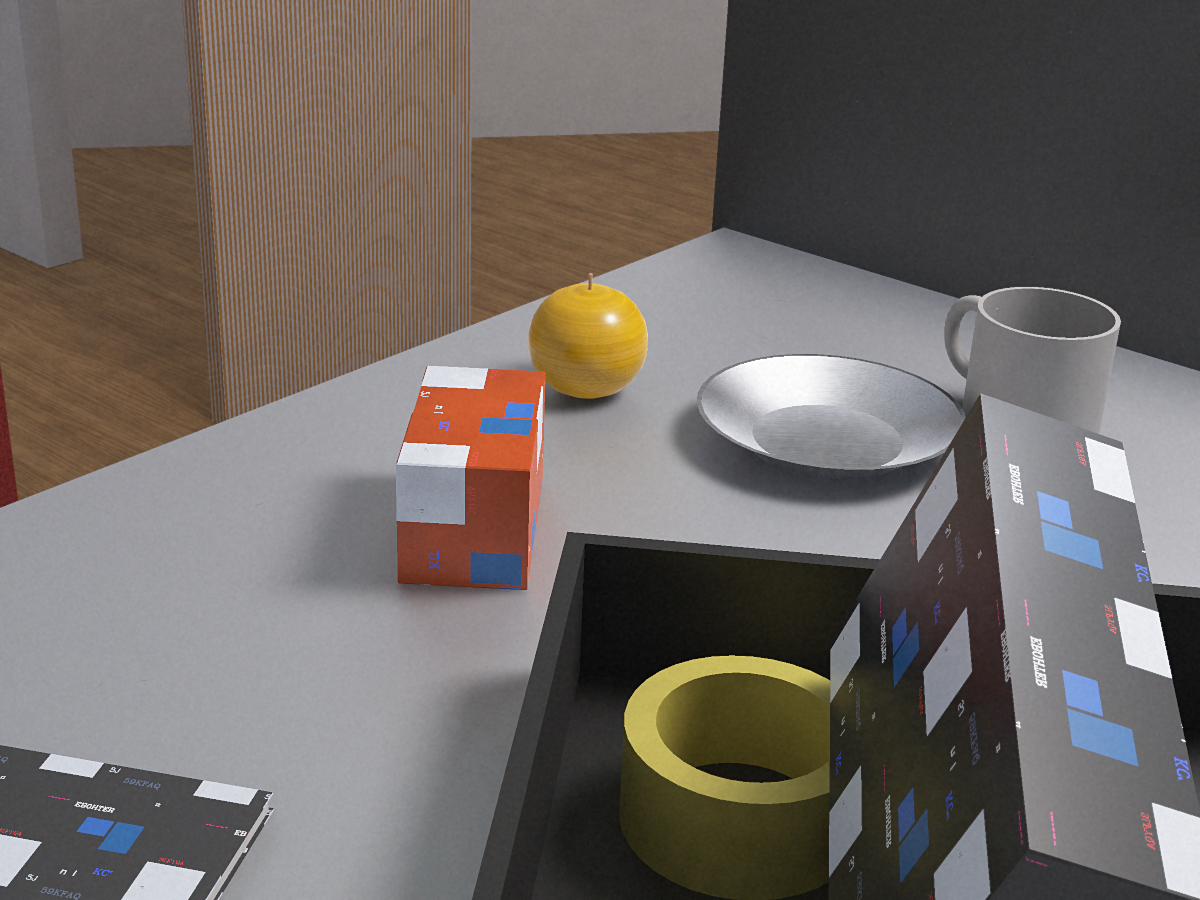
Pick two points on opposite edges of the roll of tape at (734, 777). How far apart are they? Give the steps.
Actual span ≈ 8.5 cm
Edges: (621, 776), (829, 778)
Span in pixels = √((829 - 621)² + (778 - 776)²) = 208 px
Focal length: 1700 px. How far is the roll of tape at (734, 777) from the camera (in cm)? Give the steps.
Depth = focal length × actual span / span in pixels = 1700 × 8.5 / 208 = 69.5 cm
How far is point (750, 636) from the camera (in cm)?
79.1
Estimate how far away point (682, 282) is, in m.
1.289
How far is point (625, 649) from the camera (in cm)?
80.2
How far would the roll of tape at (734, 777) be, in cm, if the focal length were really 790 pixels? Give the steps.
Depth = focal length × actual span / span in pixels = 790 × 8.5 / 208 = 32.3 cm
